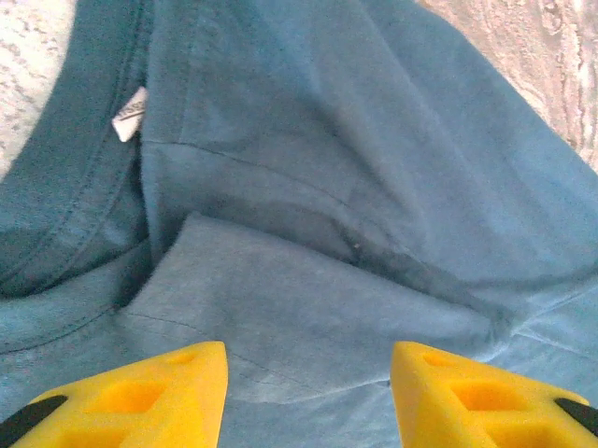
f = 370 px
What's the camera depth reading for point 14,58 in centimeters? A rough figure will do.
10
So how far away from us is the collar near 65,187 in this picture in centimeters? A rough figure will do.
12
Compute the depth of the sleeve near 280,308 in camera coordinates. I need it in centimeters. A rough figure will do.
14
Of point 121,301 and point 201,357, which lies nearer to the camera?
point 201,357
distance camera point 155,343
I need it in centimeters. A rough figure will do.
13
